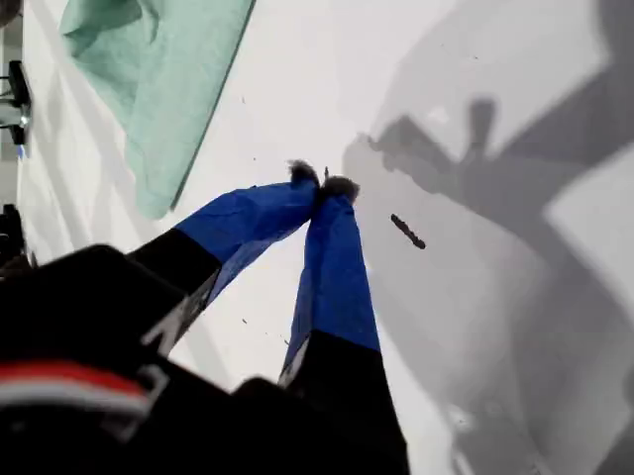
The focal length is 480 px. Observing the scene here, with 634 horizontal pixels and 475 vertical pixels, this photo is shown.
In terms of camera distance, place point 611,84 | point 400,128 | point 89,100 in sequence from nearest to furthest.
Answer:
point 611,84 → point 400,128 → point 89,100

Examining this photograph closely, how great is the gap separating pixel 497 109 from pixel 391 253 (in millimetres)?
70

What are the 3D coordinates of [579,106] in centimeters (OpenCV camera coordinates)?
(7.4, -3.7, 13.6)

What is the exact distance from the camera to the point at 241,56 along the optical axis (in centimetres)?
25.2

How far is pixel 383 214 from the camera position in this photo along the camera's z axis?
0.198m

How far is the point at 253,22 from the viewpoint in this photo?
0.239 metres

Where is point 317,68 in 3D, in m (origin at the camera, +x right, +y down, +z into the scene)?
(0.002, -0.073, 0.211)

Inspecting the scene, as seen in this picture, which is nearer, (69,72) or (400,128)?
(400,128)

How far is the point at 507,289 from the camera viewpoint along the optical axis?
0.535ft

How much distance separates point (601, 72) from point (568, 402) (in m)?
0.099

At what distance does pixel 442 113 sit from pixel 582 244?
0.062 metres

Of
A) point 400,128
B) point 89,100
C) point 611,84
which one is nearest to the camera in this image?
point 611,84

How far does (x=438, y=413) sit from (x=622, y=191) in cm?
11.0

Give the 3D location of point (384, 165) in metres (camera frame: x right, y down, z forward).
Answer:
(0.028, -0.029, 0.192)

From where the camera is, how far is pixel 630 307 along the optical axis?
0.448ft

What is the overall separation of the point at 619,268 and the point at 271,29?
0.176 metres

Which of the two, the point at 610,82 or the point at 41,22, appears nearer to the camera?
the point at 610,82

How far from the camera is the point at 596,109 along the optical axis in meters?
0.133

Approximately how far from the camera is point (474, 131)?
0.161m

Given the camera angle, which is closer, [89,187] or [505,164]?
[505,164]

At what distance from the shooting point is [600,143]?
134 mm

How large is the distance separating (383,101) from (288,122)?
0.060 metres

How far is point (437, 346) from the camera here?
0.190m
